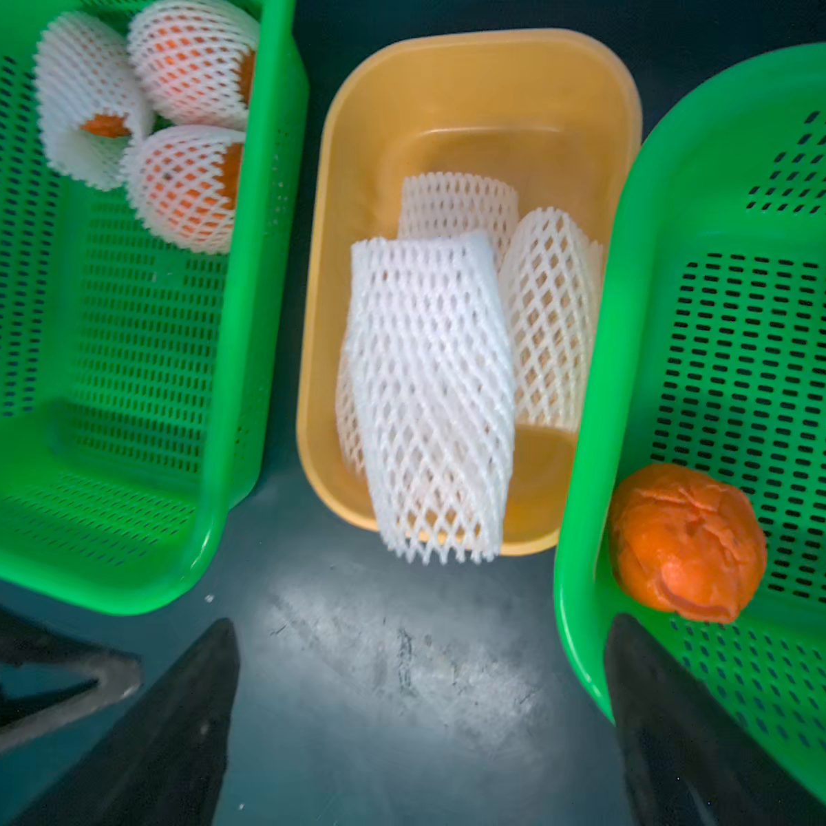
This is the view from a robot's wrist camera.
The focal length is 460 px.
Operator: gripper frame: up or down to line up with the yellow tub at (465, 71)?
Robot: up
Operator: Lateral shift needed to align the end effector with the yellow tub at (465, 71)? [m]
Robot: right by 0.028 m
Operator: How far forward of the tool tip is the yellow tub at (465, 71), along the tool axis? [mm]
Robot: 247 mm
